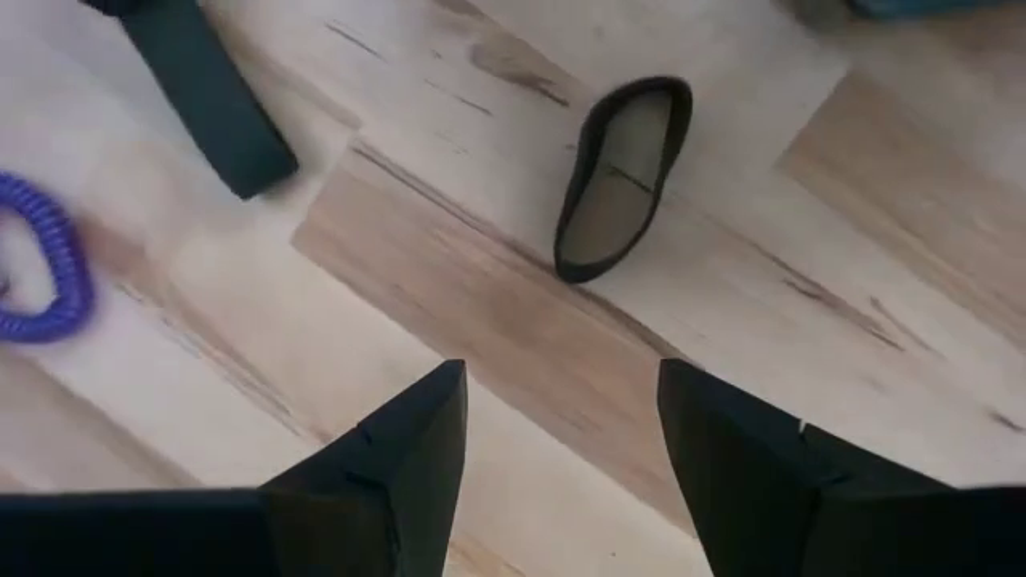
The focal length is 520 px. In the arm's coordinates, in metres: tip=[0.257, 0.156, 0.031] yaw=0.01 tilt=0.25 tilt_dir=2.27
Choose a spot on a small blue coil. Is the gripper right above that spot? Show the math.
Small blue coil: pixel (44, 327)
Going straight down, the gripper lands at: (584, 328)
Gap right in the image: about -0.169 m
Gap up in the image: about -0.004 m
Image right, in the arm's axes = (cos(yaw), sin(yaw)) = (cos(0.01), sin(0.01)) = (1.000, 0.010)
Image up, in the arm's axes = (-sin(yaw), cos(yaw)) = (-0.010, 1.000)
Move = gap right * image right + gap up * image up = -0.169 * (1.000, 0.010) + (-0.004) * (-0.010, 1.000) = (-0.169, -0.006) m
Goal = tip + move = (0.257, 0.156) + (-0.169, -0.006) = (0.088, 0.150) m
Length of the move = sqrt((-0.169)^2 + (-0.006)^2) = 0.169 m
Lined up (within 0.02 m)? 0.169 >= 0.02, so no
